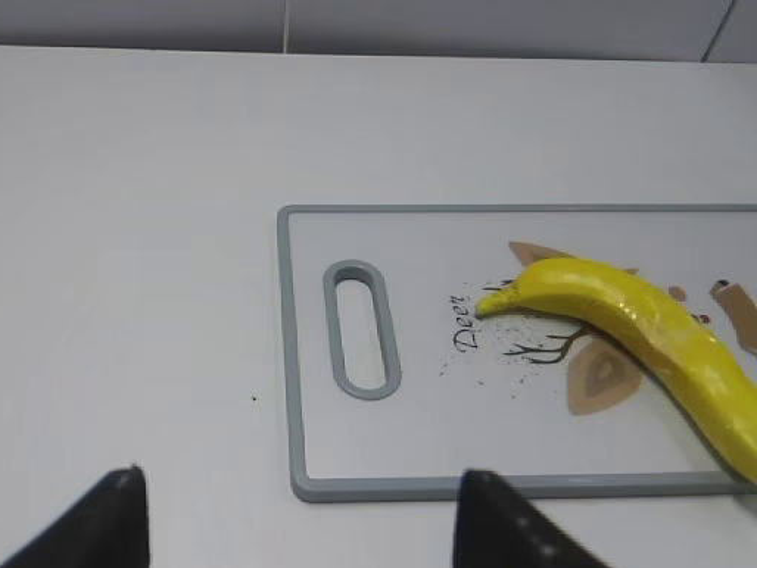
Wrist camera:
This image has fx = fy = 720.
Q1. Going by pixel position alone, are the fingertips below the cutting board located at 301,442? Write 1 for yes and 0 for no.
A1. 1.

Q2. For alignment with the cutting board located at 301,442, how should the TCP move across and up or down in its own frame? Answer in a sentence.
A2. The in-plane displacement from the gripper axis to the cutting board located at 301,442 amounts to 2mm right and 120mm down.

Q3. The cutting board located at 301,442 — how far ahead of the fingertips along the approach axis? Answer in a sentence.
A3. Along the tool axis, the cutting board located at 301,442 sits beyond the tool tip by 244mm.

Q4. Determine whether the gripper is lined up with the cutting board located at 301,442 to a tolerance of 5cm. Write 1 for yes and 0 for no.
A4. 0

